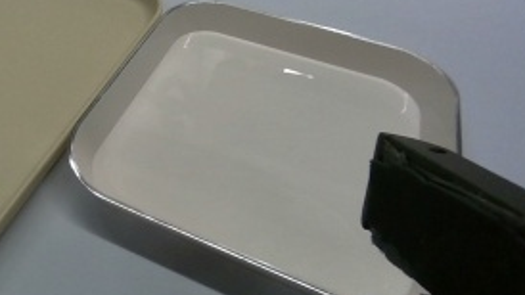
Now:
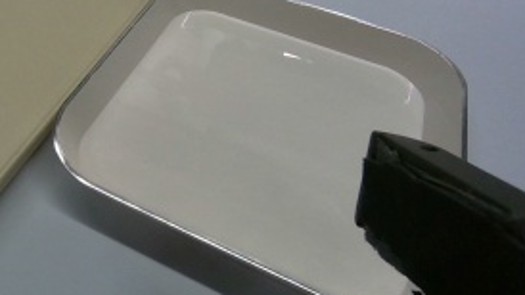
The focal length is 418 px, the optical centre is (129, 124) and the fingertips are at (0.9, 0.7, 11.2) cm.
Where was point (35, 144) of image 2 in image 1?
[51, 162]
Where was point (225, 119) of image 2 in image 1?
[229, 134]
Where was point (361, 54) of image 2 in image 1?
[358, 68]
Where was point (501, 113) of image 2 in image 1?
[493, 120]
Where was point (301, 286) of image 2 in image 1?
[310, 287]
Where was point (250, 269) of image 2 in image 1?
[260, 273]
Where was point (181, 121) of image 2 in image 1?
[187, 137]
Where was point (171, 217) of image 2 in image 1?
[185, 227]
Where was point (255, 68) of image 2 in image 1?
[257, 84]
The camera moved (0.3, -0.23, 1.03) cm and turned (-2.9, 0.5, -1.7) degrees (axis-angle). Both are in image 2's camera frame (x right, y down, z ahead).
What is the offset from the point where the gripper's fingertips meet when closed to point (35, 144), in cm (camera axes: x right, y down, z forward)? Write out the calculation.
Match in image 1: (51, 162)
Lens distortion: small
Corrected for the turn = (51, 162) rotated by (2.9, -0.5, 1.7) degrees = (47, 138)
Parallax in x = 47 − 35 = 12 px
Pixels from centre = 47 − 129 = -82 px
Depth = (focal length × move right − pixels from centre × move ahead) ÷ parallax = (418 × 0.3 − (-82) × 1.03) ÷ 12 = (125.4 − (-84.46)) ÷ 12 = 209.86 ÷ 12 = 17.5 cm
Right of the camera = (x − centre x) × depth ÷ focal length = (35 − 129) × 17.5 ÷ 418 = -3.9 cm
Down from the camera = (y − centre y) × depth ÷ focal length = (144 − 124) × 17.5 ÷ 418 = 0.8 cm
Offset = (right, down, depth) − fingertips = (-3.9, 0.8, 17.5) − (0.9, 0.7, 11.2) = (-4.8, 0.1, 6.3) cm
Would the fingertips close on that exact spot? no
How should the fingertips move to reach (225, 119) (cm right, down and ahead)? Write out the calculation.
Match in image 1: (229, 134)
Lens distortion: small
Corrected for the turn = (229, 134) rotated by (2.9, -0.5, 1.7) degrees = (225, 116)
Parallax in y = 116 − 119 = -3 px, too small to triangulate
Estimated depth ≈ 19.7 cm
Right of the camera = (x − centre x) × depth ÷ focal length = (225 − 129) × 19.7 ÷ 418 = 4.5 cm
Down from the camera = (y − centre y) × depth ÷ focal length = (119 − 124) × 19.7 ÷ 418 = -0.2 cm
Offset = (right, down, depth) − fingertips = (4.5, -0.2, 19.7) − (0.9, 0.7, 11.2) = (3.6, -0.9, 8.5) cm
Would the fingertips close on that exact spot? no
